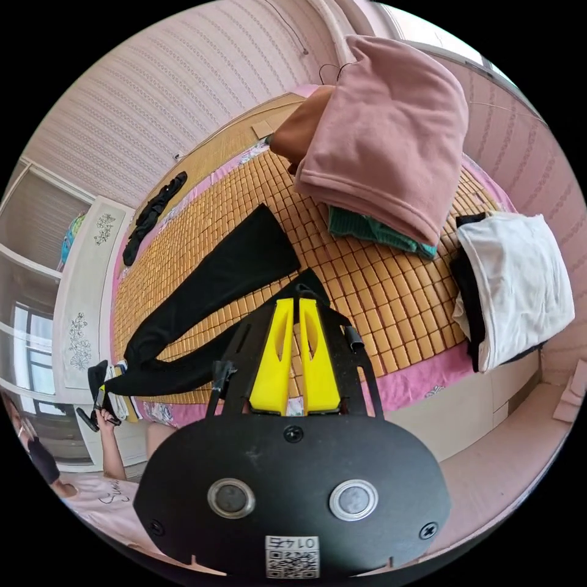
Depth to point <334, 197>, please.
around 23.5 centimeters

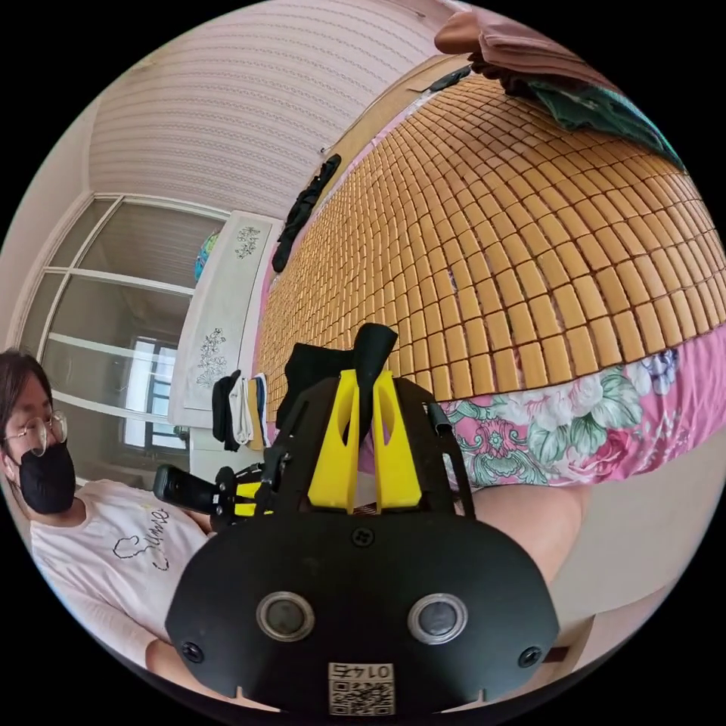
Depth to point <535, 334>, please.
around 16.1 centimeters

